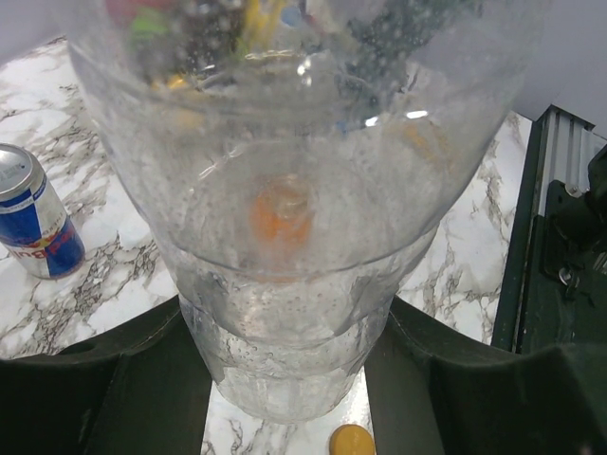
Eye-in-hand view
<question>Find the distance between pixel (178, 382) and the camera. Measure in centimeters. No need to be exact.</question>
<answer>About 9 centimeters.</answer>
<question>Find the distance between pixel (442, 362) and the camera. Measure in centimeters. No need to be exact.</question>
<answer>About 6 centimeters.</answer>
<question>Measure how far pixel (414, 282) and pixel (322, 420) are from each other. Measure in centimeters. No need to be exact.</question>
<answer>About 19 centimeters.</answer>
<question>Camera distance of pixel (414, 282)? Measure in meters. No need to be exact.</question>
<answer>About 0.45 meters.</answer>
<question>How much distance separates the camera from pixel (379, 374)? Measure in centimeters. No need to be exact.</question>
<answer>About 10 centimeters.</answer>
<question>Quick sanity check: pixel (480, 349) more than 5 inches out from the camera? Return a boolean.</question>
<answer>False</answer>
